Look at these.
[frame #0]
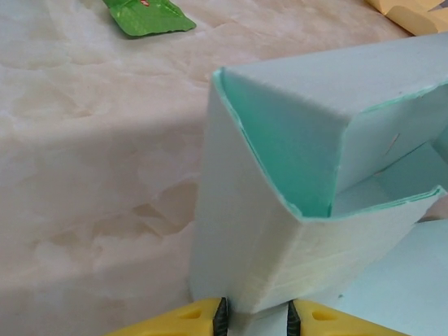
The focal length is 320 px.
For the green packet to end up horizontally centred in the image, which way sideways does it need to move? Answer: Right.
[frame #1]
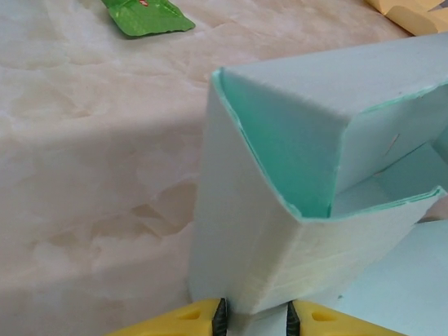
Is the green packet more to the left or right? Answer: Left.
